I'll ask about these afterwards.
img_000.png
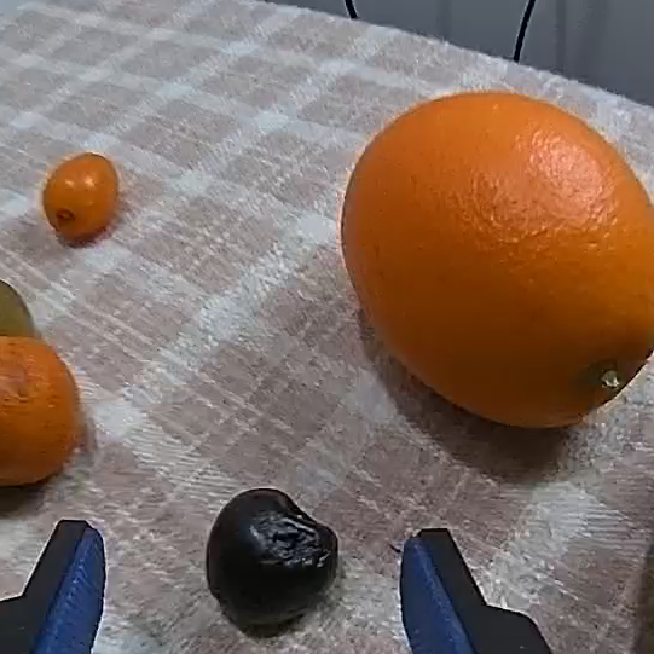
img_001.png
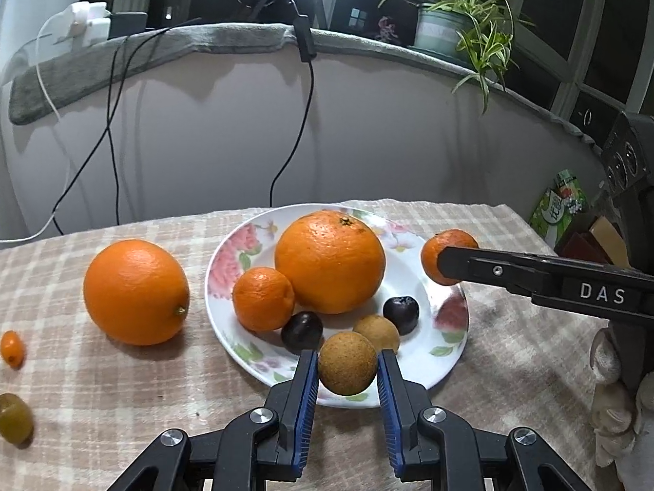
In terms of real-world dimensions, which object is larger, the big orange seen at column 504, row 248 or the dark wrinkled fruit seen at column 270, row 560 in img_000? the big orange
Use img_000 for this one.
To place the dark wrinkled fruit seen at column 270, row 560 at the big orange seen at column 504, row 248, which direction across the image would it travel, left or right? right
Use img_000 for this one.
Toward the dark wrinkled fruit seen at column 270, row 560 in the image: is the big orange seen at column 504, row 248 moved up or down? down
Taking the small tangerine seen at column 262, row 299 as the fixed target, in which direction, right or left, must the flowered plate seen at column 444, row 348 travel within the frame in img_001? left
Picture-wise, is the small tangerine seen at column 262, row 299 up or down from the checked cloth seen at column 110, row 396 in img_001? up
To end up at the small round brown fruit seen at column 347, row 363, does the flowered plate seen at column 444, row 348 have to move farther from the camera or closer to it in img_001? closer
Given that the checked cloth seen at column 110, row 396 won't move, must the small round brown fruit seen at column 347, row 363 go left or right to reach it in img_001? left
